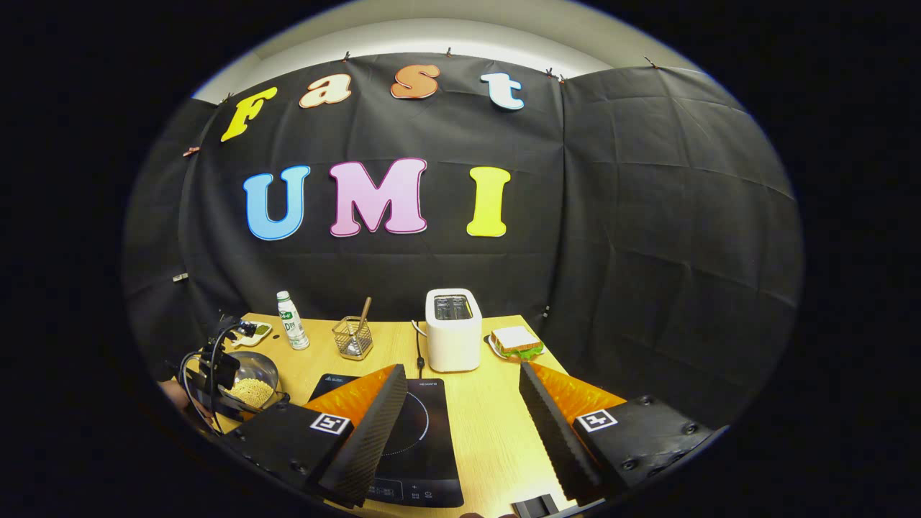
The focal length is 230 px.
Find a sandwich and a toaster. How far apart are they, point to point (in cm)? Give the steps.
Sandwich: pixel (513, 339), depth ≈ 59.5 cm
Toaster: pixel (452, 310), depth ≈ 58.9 cm
Difference across the image ≈ 19.4 cm
Depth difference = 59.5 − 58.9 = 0.6 cm
Total distance = √(difference across the image² + depth difference²) = √(19.4² + 0.6²) = 19.4 cm
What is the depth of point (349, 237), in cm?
83.5
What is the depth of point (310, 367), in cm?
49.7
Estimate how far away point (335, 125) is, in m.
0.686
